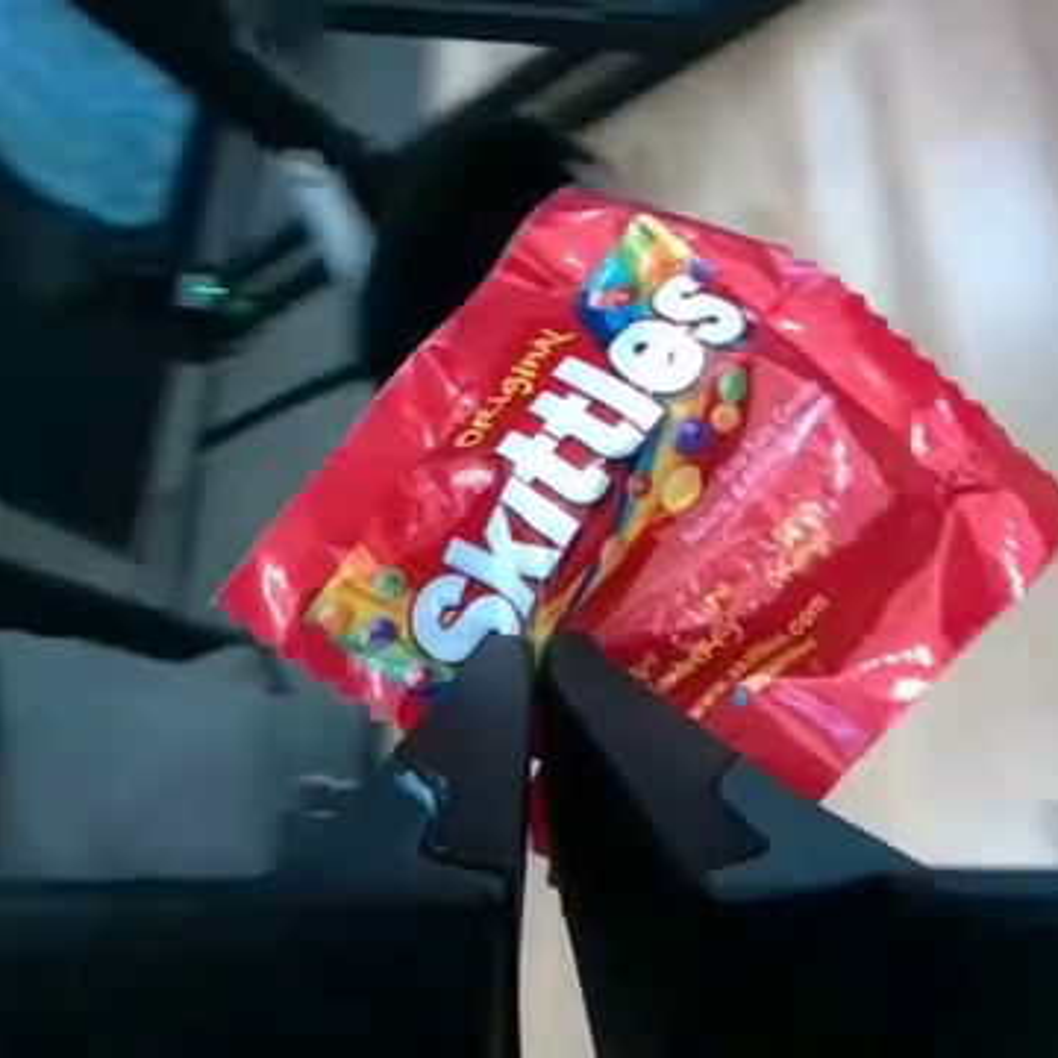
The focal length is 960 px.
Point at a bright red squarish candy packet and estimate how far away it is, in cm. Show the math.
Position in the image: (662, 465)
Edge pixels: (418, 351), (882, 731)
Apparent size = sqrt((882 - 418)**2 + (731 - 351)**2) = 600 px
True size ~ 7.3 cm
Distance from the camera = focal length * true size / apparent size = 960 * 7.3 / 600 = 11.7 cm
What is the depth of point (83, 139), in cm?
251.5
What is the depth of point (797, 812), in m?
0.066
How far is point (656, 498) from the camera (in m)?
0.116
